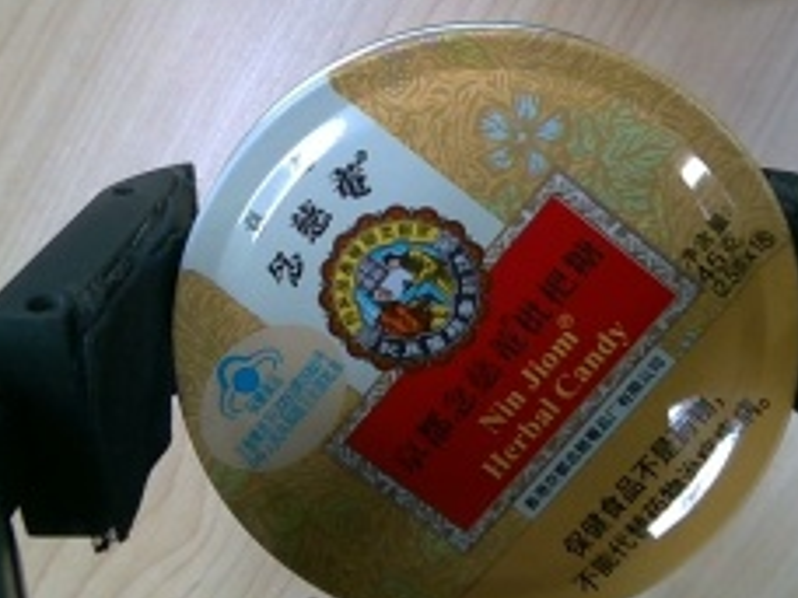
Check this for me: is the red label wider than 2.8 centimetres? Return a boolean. False
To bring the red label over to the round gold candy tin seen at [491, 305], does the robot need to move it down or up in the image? Up
